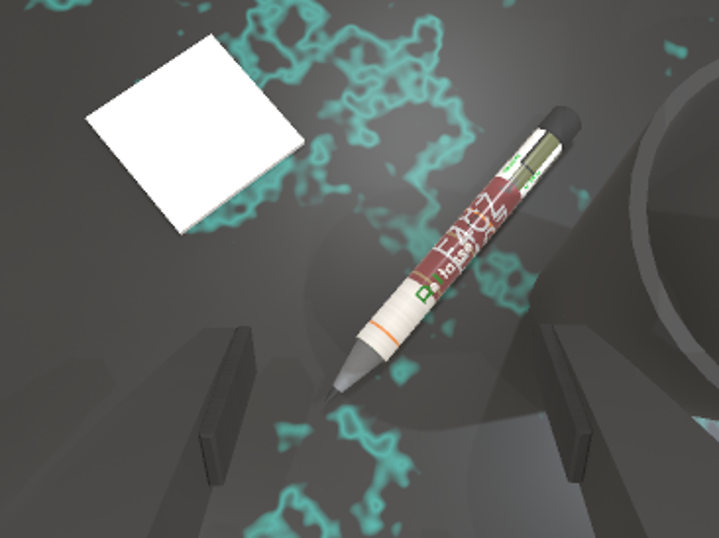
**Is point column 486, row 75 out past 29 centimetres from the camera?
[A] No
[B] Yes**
[A]

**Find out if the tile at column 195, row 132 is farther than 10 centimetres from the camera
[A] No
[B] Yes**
[B]

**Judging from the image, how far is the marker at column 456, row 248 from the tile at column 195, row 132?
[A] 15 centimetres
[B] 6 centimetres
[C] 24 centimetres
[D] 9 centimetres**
[D]

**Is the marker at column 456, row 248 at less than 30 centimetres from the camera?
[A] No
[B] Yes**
[B]

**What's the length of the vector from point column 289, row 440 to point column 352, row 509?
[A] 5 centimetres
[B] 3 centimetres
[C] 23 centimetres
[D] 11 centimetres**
[B]

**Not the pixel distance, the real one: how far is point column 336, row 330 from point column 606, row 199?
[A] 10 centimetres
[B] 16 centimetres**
[A]

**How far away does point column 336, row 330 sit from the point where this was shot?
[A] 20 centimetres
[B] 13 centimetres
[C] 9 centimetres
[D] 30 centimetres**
[A]

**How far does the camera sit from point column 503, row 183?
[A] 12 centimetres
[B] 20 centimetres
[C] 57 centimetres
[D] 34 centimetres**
[B]

